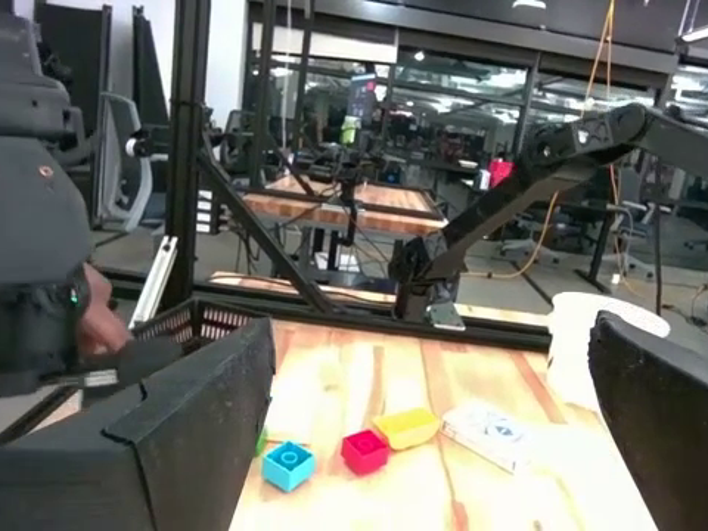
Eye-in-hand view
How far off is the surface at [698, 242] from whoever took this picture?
about 466.5 cm
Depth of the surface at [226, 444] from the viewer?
about 8.4 cm
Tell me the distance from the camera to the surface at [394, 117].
about 418.0 cm
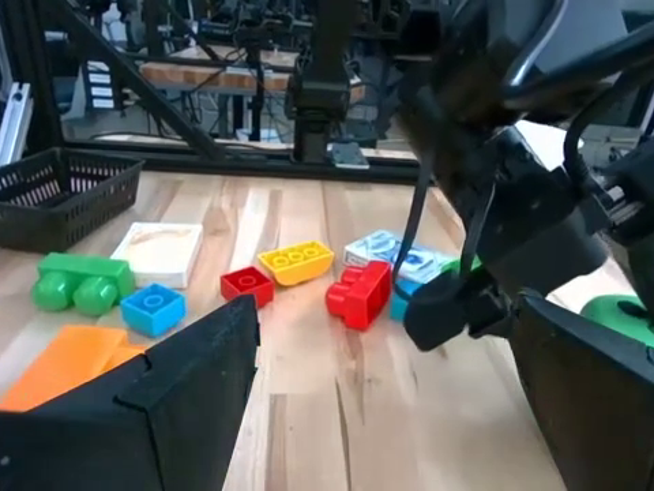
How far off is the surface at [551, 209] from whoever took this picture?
about 20.3 cm
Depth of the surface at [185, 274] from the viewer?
about 38.2 cm
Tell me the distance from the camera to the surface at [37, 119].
about 57.9 cm
